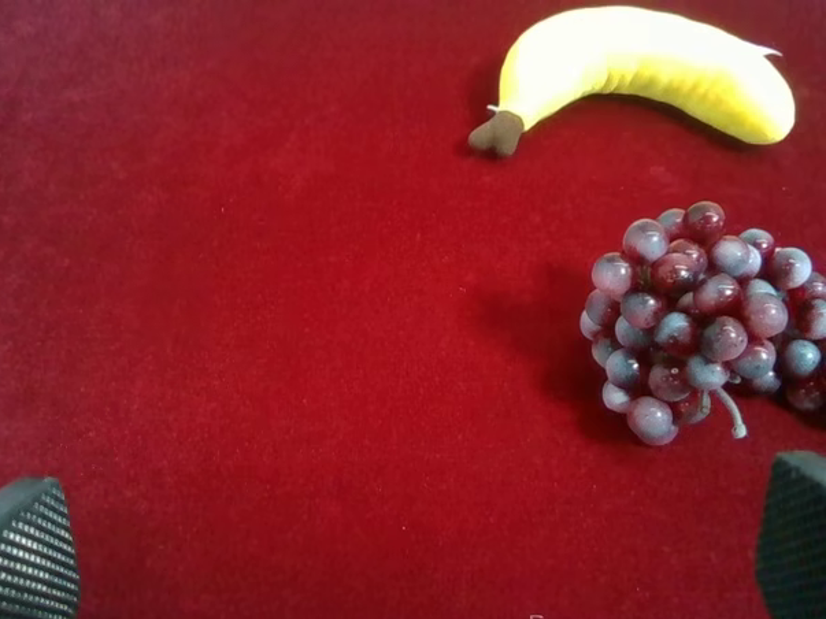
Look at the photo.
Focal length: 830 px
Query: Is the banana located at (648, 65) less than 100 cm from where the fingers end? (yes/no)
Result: Yes
